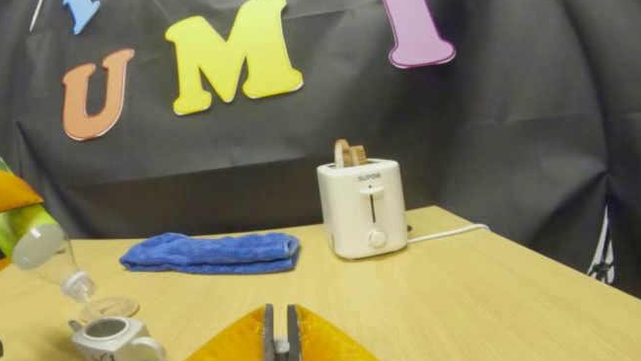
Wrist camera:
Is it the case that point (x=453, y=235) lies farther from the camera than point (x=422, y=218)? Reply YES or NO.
NO
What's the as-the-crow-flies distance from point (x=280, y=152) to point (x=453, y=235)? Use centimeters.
44.6 centimetres
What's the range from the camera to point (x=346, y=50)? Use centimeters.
70.4 centimetres
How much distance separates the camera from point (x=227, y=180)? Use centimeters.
77.7 centimetres
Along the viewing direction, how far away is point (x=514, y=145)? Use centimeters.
64.6 centimetres
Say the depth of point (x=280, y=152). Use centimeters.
75.5 centimetres
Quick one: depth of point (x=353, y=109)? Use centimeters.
71.9 centimetres
